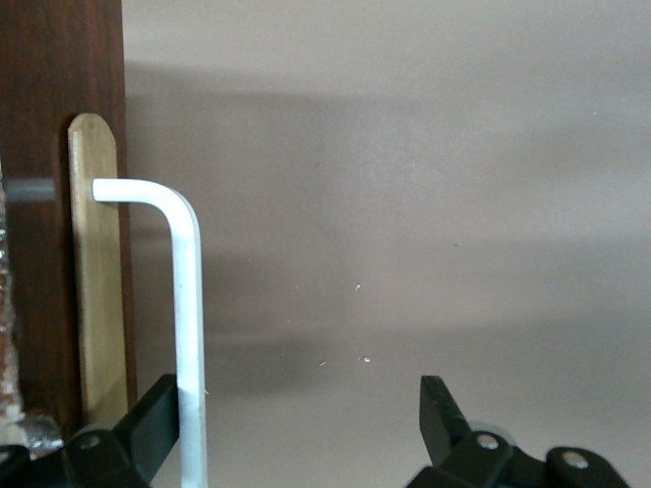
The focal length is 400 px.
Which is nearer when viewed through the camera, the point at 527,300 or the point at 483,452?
the point at 483,452

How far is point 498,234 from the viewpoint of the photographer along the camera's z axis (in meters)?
0.288

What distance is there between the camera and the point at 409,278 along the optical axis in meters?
0.288

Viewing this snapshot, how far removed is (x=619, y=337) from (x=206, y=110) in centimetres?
34.9

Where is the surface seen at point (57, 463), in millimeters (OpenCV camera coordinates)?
(-70, 55, 101)

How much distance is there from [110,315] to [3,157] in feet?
0.200

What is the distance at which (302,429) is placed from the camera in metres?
0.295

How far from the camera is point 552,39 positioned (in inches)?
10.85

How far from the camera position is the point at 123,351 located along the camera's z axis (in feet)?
0.486

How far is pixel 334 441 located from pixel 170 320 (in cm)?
15.2

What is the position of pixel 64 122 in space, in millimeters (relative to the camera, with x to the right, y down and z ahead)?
(-88, -42, 130)

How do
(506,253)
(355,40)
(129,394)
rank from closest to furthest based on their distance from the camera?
(129,394)
(355,40)
(506,253)

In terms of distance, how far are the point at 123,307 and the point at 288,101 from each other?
7.13 inches

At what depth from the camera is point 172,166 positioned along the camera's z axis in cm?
27.2

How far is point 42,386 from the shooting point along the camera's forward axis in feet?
0.393

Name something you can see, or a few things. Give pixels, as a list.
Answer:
- handle bar (188,305)

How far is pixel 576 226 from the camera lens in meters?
0.290

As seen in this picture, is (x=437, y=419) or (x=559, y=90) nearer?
(x=437, y=419)
